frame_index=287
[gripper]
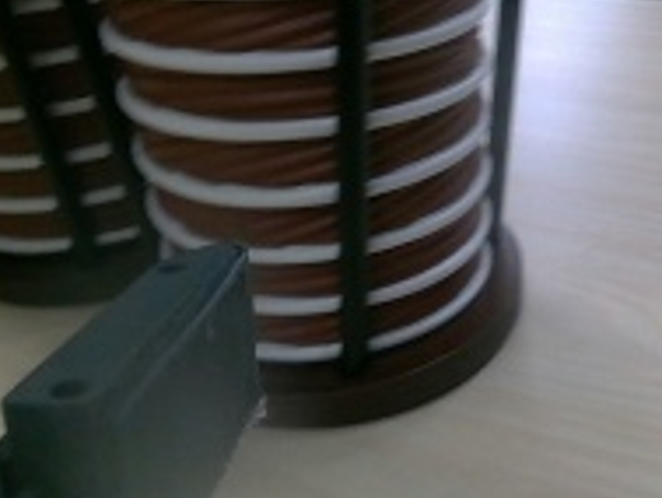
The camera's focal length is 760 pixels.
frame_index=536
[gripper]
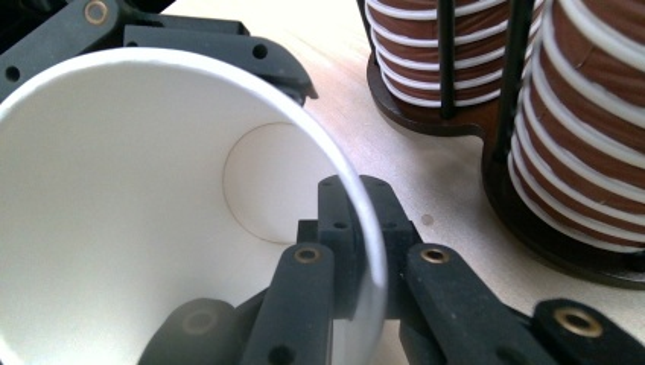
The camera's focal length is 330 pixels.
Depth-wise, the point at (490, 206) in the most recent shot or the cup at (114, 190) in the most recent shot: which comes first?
The cup at (114, 190) in the most recent shot
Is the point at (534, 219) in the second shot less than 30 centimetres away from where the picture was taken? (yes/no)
Yes
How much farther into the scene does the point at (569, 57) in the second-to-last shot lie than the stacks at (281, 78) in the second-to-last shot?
24.0 centimetres
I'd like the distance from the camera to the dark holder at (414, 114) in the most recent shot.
19.3 centimetres
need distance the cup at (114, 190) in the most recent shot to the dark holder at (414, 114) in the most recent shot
15.5 centimetres
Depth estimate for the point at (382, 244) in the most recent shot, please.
7.5 centimetres
